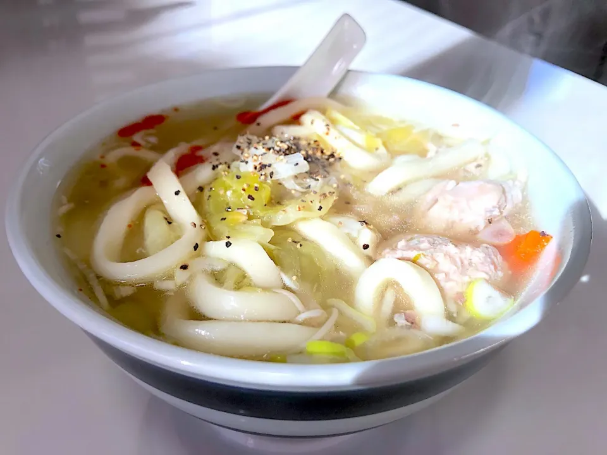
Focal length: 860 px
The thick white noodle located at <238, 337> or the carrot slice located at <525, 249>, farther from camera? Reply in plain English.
Of the thick white noodle located at <238, 337> and the carrot slice located at <525, 249>, the one farther from the camera is the carrot slice.
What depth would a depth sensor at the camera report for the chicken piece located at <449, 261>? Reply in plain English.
The chicken piece located at <449, 261> is at a depth of 30.7 centimetres.
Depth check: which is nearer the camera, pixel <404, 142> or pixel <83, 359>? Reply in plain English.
Of pixel <404, 142> and pixel <83, 359>, the shallower in depth is pixel <83, 359>.
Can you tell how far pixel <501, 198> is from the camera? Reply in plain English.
From where the picture was taken, pixel <501, 198> is about 33.6 centimetres away.
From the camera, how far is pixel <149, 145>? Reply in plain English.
Judging by eye, pixel <149, 145> is 37.0 centimetres from the camera.
